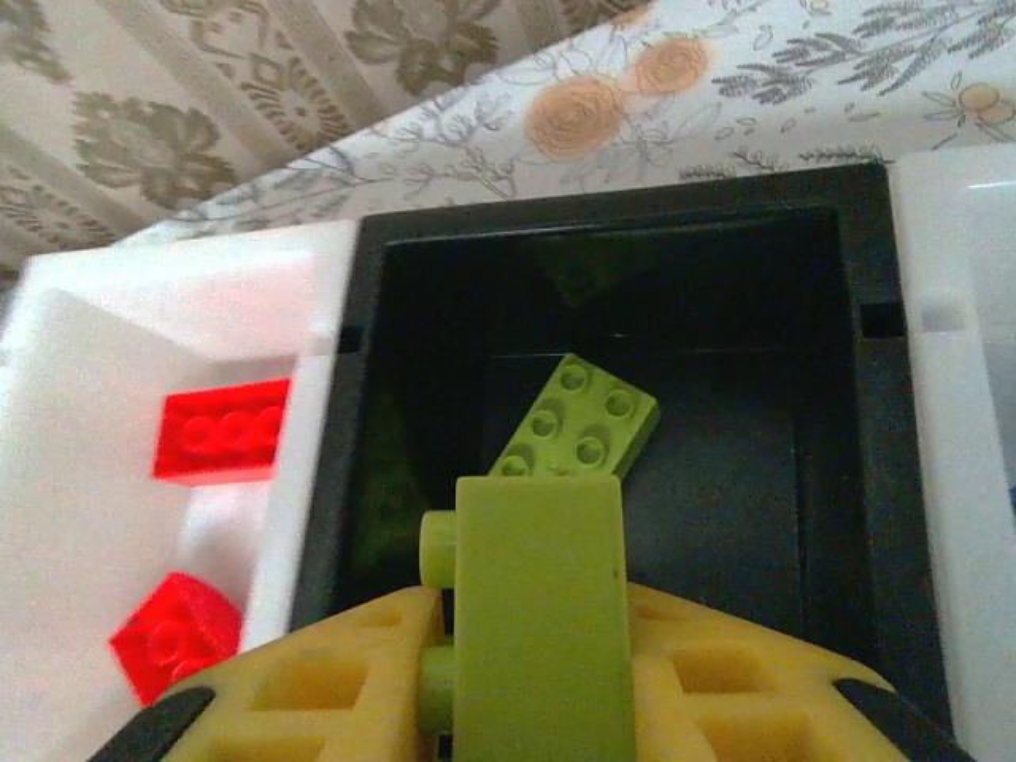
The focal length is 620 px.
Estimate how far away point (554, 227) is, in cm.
14.1
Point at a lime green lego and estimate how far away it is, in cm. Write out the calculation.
Location: (591, 421)
Opposite edges: (531, 409), (626, 469)
Span in the image = sqrt((626 - 531)^2 + (469 - 409)^2) = 112 px
Physical span ≈ 3.2 cm
Depth = focal length * physical span / span in the image = 620 * 3.2 / 112 = 17.7 cm
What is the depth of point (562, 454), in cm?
17.8
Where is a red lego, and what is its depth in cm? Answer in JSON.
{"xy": [184, 631], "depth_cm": 19.7}
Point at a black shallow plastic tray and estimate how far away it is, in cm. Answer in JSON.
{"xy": [742, 300], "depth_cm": 16.2}
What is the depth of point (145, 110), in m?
0.266
